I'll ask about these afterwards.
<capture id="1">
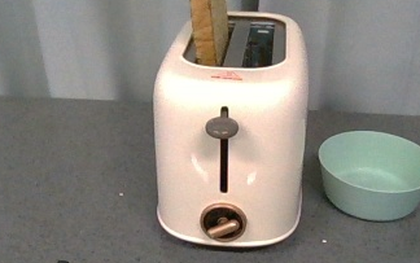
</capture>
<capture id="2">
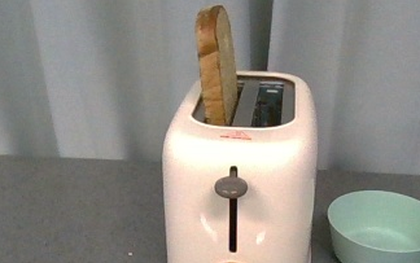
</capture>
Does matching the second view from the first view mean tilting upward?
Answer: Yes
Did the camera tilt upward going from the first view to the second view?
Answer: Yes
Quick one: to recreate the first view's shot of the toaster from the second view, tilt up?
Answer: No
